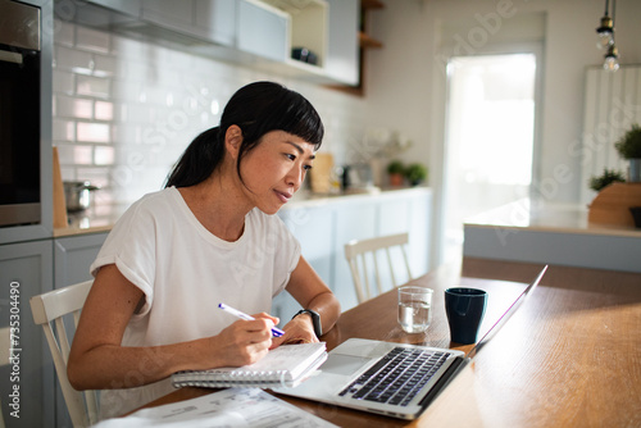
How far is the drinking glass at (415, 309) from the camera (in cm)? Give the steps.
Opposite edges: (414, 286), (414, 333)
Physical size ≈ 10.5 cm
Size in pixels = 333 − 286 = 47 px
Focal length ≈ 570 px
Depth = focal length × physical size ÷ size in pixels = 570 × 10.5 ÷ 47 = 127.3 cm
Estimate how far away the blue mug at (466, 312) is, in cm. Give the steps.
Opposite edges: (465, 287), (465, 344)
Physical size ≈ 11.8 cm
Size in pixels = 344 − 287 = 57 px
Depth = focal length × physical size ÷ size in pixels = 570 × 11.8 ÷ 57 = 118.0 cm
